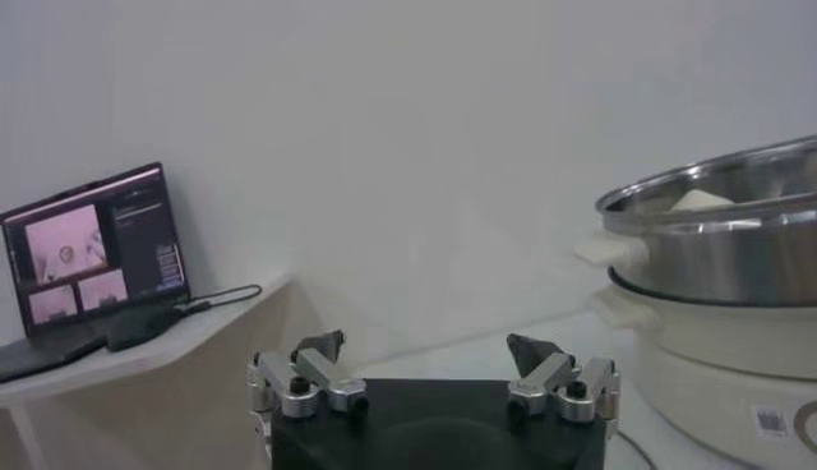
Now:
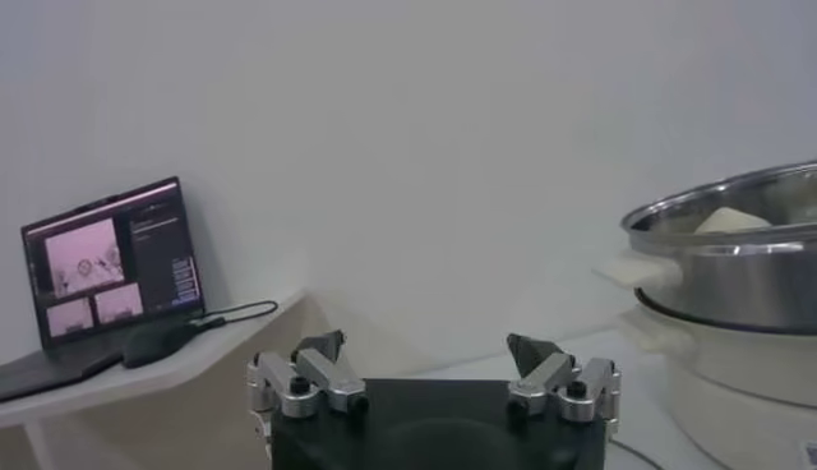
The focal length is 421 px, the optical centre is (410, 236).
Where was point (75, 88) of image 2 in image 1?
[51, 71]
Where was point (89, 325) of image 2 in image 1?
[73, 311]
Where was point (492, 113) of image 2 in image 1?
[474, 97]
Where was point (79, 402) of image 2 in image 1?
[64, 385]
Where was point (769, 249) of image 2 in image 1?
[730, 226]
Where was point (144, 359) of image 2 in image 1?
[129, 342]
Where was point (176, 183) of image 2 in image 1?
[159, 168]
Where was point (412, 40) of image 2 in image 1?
[395, 23]
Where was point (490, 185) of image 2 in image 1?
[473, 170]
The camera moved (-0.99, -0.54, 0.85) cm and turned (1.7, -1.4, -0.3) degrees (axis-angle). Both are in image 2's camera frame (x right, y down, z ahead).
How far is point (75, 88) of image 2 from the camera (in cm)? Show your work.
In image 1: (51, 71)
Lens distortion: small
Without the rotation = (51, 71) rotated by (-1.7, 1.4, 0.3) degrees = (73, 87)
Parallax in x = 73 - 75 = -2 px, too small to triangulate
Depth ≈ 77.6 cm
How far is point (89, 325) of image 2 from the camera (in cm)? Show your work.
In image 1: (73, 311)
Lens distortion: small
Without the rotation = (73, 311) rotated by (-1.7, 1.4, 0.3) degrees = (87, 321)
Parallax in y = 321 - 325 = -4 px, too small to triangulate
Depth ≈ 77.2 cm
